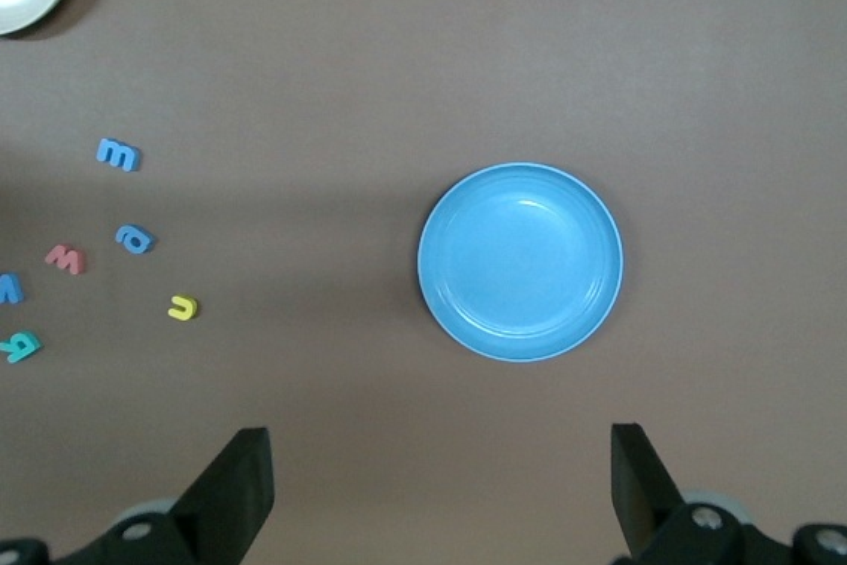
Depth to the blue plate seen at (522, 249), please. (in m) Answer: 0.574 metres
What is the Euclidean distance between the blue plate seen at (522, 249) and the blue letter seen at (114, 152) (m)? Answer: 0.418 metres
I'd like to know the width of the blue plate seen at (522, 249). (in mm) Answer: 196 millimetres
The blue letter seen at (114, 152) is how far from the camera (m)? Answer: 0.570 metres
